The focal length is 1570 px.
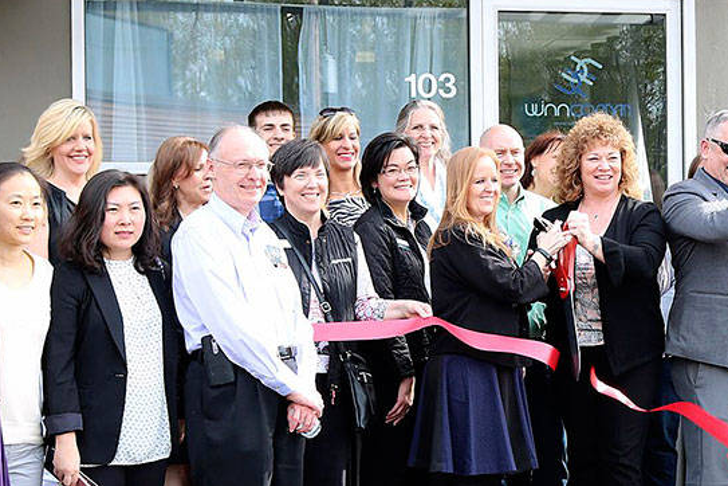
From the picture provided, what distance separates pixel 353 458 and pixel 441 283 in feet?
4.49

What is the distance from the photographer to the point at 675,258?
268 inches

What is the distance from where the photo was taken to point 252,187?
5.68 meters

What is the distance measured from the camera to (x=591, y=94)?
33.1ft

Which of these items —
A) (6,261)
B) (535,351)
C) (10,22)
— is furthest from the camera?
(10,22)

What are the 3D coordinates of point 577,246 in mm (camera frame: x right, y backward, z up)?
(925, -6777, -13)

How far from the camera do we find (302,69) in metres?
9.94

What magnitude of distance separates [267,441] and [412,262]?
1390 millimetres

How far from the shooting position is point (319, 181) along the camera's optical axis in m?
6.24

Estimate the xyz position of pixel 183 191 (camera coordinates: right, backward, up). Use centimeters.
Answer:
(-73, -654, 21)

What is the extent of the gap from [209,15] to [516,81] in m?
1.95

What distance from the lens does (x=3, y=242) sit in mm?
5561

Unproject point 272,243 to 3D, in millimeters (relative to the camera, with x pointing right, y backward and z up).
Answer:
(-329, -5824, -4)

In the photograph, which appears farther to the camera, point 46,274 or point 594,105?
point 594,105

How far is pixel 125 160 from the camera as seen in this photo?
979 cm

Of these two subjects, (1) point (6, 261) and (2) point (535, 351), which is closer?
(1) point (6, 261)

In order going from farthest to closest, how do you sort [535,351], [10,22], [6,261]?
1. [10,22]
2. [535,351]
3. [6,261]

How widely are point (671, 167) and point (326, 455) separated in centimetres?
441

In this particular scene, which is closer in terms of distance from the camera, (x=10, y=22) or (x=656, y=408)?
(x=656, y=408)

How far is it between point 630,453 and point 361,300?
1.34 meters

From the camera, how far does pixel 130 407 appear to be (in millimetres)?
5658

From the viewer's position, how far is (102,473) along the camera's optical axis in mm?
5612

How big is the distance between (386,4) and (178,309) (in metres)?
4.63
